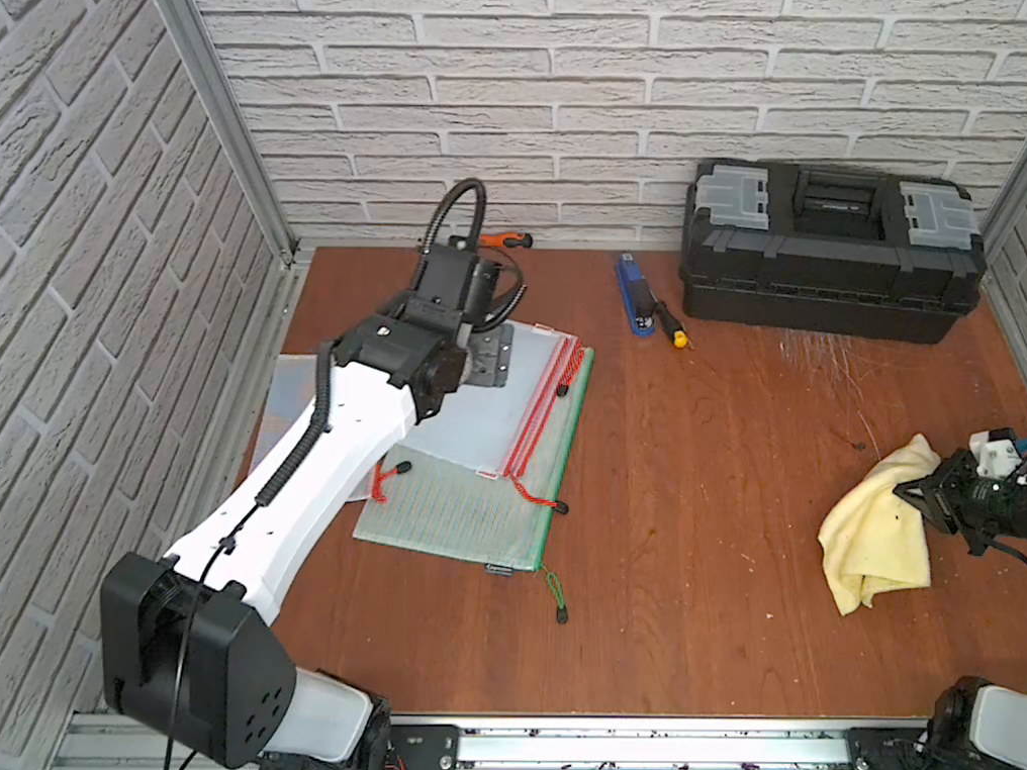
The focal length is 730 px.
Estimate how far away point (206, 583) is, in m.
0.420
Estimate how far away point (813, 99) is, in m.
1.062
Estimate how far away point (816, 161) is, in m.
1.142
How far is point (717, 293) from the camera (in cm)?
104.2
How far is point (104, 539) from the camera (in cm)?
82.3
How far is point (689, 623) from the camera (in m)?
0.852
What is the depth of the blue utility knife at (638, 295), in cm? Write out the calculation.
Edges: (626, 252), (651, 338)
Real size ≈ 14.4 cm
Apparent size = √((651 − 626)² + (338 − 252)²) = 90 px
Depth = focal length × real size / apparent size = 730 × 14.4 / 90 = 116.8 cm
